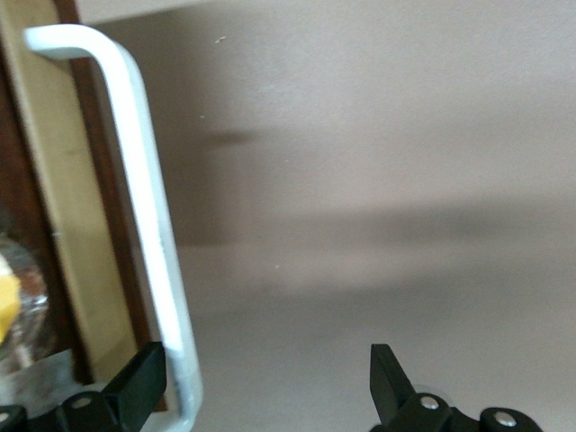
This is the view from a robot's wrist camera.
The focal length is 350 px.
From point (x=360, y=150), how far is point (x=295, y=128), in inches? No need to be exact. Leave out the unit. 2
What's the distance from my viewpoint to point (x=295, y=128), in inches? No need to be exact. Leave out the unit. 10
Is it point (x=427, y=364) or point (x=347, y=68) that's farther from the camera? point (x=427, y=364)
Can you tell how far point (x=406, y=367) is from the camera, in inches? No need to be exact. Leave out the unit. 12
